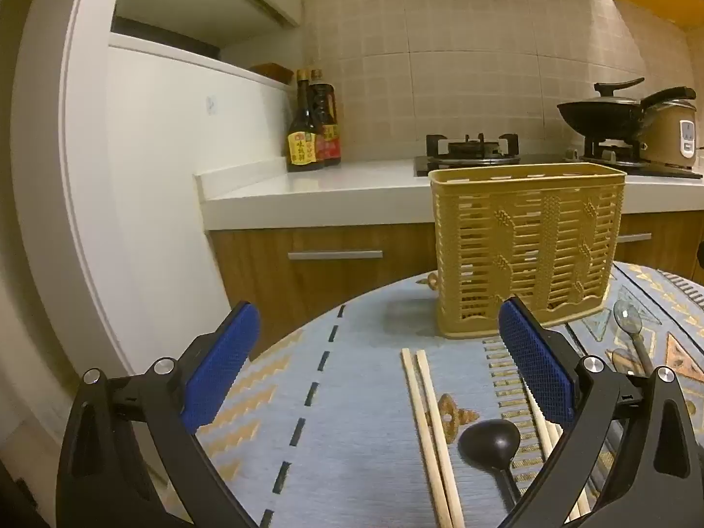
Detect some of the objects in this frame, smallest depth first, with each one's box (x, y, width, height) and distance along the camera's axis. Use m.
wooden chopstick: [546, 420, 35, 101], 0.138 m
wooden chopstick: [523, 381, 48, 141], 0.140 m
black spoon: [458, 419, 63, 86], 0.144 m
yellow plastic basket: [429, 163, 197, 175], 0.222 m
black wok: [558, 78, 138, 64], 0.545 m
gas stove: [415, 133, 105, 43], 0.698 m
soy sauce bottle: [286, 69, 38, 103], 0.727 m
soy sauce bottle: [310, 69, 31, 96], 0.814 m

